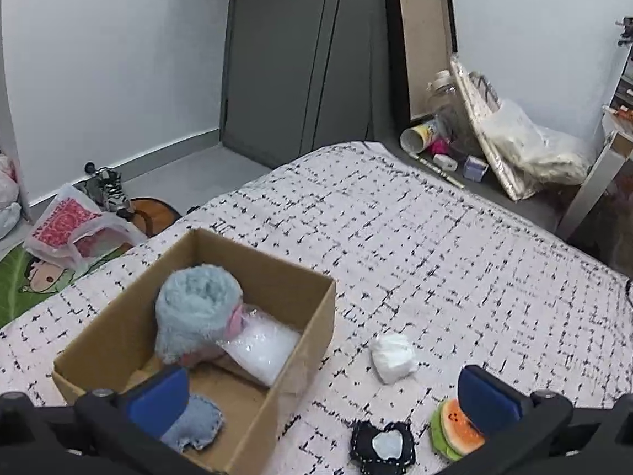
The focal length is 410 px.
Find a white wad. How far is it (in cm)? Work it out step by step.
Position in the image: (393, 358)
Opposite edges: (386, 334), (401, 379)
Apparent size = sqrt((401 - 386)**2 + (379 - 334)**2) = 47 px
Physical size ~ 4.7 cm
Depth = focal length * physical size / apparent size = 410 * 4.7 / 47 = 41.0 cm
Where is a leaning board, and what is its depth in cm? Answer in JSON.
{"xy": [421, 35], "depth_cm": 86.1}
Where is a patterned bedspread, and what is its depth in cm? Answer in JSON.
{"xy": [468, 256], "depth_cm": 57.1}
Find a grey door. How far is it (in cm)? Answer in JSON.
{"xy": [297, 41], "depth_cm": 131.4}
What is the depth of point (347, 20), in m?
1.173
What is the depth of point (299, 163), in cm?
70.6
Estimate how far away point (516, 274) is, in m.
0.554
